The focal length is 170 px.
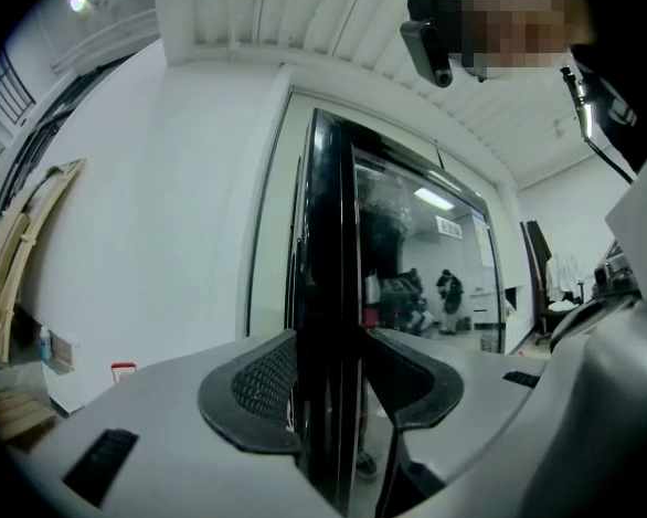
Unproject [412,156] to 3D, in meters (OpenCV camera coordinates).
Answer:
(0.097, -0.112, 0.150)

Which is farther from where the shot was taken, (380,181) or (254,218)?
(254,218)

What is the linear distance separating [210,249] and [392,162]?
0.719 m

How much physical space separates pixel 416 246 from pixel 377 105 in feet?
6.617

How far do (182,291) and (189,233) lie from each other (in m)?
0.242

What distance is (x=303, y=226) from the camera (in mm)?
109

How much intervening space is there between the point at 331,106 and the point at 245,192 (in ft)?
4.410

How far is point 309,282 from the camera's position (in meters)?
0.105

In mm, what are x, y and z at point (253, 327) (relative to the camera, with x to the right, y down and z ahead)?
(-330, 326, 729)

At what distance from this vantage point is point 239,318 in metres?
0.645

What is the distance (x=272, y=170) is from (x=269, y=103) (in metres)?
0.494

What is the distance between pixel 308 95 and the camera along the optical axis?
1.180m

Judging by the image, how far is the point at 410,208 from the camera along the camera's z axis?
5.87 inches

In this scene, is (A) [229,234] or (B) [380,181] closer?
(B) [380,181]

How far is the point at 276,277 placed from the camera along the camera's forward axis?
816mm

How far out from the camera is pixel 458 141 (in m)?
1.568

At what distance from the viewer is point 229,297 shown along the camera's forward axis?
24.01 inches

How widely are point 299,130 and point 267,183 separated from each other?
1.869 feet

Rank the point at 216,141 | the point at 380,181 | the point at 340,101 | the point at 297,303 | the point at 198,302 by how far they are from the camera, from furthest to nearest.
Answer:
the point at 340,101
the point at 216,141
the point at 198,302
the point at 380,181
the point at 297,303

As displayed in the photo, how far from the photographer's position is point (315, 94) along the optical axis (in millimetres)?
1182

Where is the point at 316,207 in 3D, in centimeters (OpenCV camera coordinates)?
(-0.5, -3.6, 11.2)

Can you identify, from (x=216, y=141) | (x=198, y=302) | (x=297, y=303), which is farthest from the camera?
(x=216, y=141)

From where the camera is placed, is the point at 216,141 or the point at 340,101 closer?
the point at 216,141
